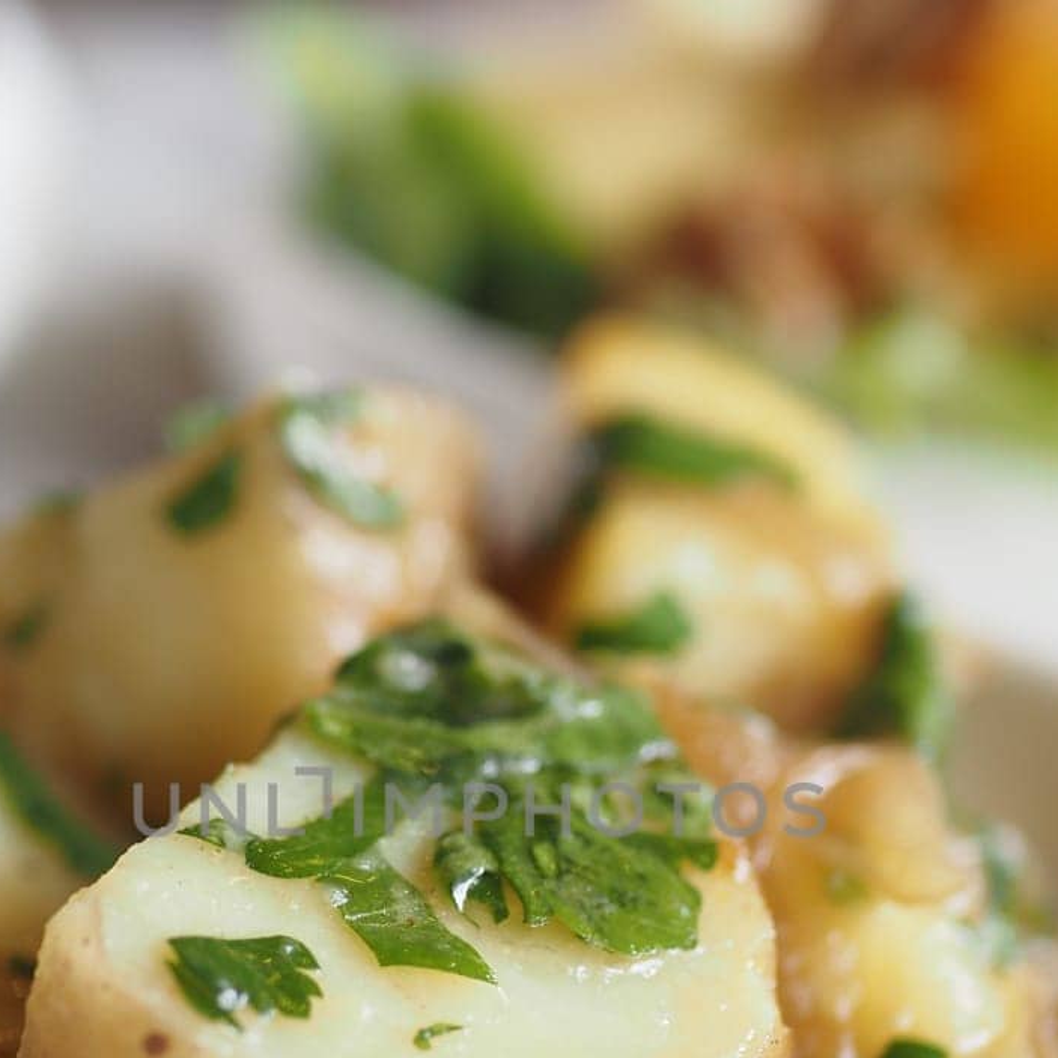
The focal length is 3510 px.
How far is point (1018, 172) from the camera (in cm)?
40.5
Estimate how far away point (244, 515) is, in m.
0.212
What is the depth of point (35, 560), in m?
0.222
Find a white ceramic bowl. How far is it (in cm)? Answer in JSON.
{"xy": [991, 492], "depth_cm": 35.7}
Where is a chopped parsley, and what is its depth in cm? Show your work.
Location: (535, 783)
Edge pixels: (357, 653), (699, 908)
Size in the image = √((699 - 357)² + (908 - 653)²) = 427 px
True size ≈ 2.4 cm
Depth = focal length · true size / size in the image = 3510 · 2.4 / 427 = 19.7 cm
